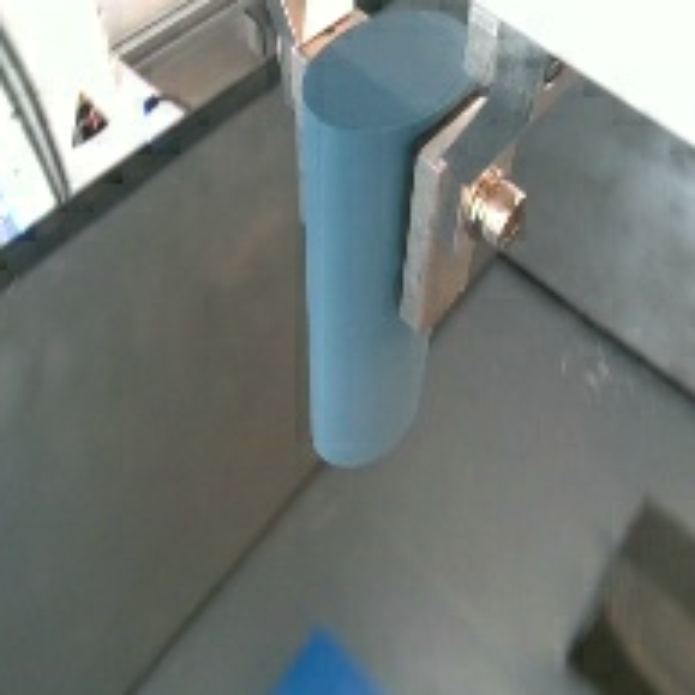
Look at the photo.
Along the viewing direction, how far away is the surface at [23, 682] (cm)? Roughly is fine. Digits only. 34
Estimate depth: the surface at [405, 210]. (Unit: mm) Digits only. 136
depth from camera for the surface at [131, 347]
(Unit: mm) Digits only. 378
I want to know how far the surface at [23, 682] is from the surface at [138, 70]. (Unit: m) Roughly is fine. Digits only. 0.67
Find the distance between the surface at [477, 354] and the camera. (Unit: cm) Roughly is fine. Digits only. 52
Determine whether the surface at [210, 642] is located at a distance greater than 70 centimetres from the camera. no
